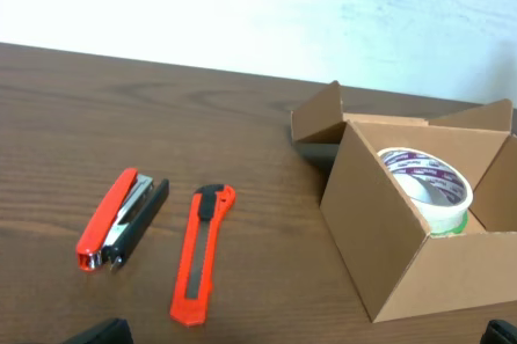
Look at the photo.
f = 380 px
[request] Taking x as the pixel column, increasing rightward, which object would argmax over x return: the orange-red box cutter near x=213, y=197 or the roll near x=435, y=184? Return JSON.
[reply] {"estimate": "the roll"}
[request] With a horizontal ruler's zero at the left edge of the photo, which has the larger reading, the orange-red box cutter near x=213, y=197 or the roll near x=435, y=184? Return JSON.
[reply] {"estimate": "the roll"}
